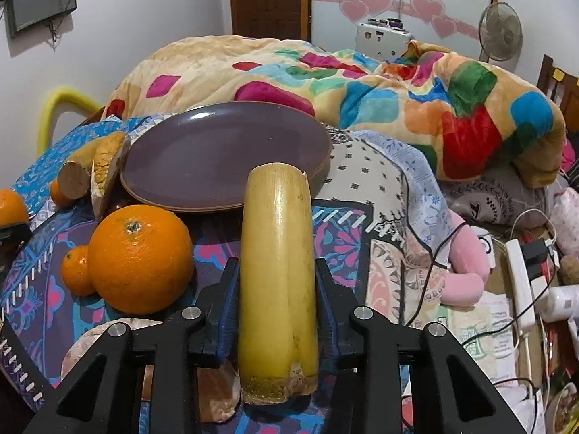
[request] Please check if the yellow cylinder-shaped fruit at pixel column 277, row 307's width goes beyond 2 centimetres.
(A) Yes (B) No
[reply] A
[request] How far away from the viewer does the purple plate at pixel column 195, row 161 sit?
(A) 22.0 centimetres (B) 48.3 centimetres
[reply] A
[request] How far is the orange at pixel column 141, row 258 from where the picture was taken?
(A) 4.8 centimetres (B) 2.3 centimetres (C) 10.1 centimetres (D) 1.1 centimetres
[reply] C
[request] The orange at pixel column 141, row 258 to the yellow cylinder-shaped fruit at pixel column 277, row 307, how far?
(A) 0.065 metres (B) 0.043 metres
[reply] A
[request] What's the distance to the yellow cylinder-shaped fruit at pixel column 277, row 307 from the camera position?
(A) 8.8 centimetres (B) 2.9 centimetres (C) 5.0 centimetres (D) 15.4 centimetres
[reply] A
